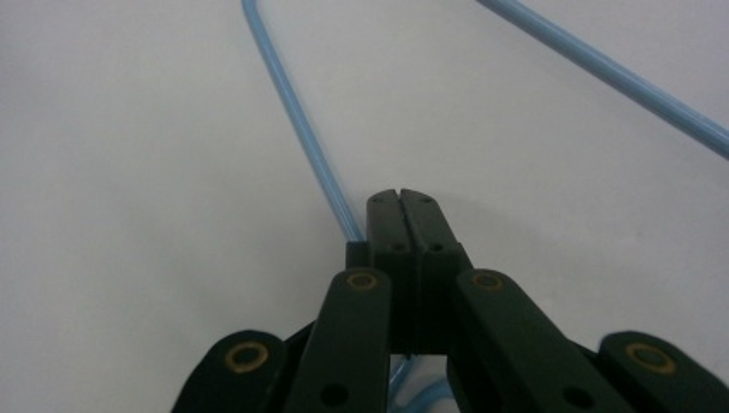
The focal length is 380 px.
What distance separates the point at [637, 245] from the point at [296, 174]?
(A) 56 mm (B) 100 mm
B
distance camera the point at [444, 145]
(A) 183 mm (B) 71 mm (C) 295 mm (D) 114 mm
D
Roughly how far is the point at [33, 145] from the point at [287, 195] in the actual scene?
(A) 27 mm (B) 99 mm (C) 190 mm (D) 52 mm
B
Which has the larger depth value, the point at [169, 78] or the point at [606, 245]?
(A) the point at [169, 78] (B) the point at [606, 245]
A
Give the depth of the point at [287, 195] relative to the camera.
(A) 68 mm (B) 119 mm
B
Please tell me the depth of the point at [33, 145] as seen from the camera.
(A) 95 mm (B) 135 mm
B
Looking at this photo, what's the depth of the point at [637, 245]?
(A) 102 mm (B) 192 mm (C) 363 mm
A
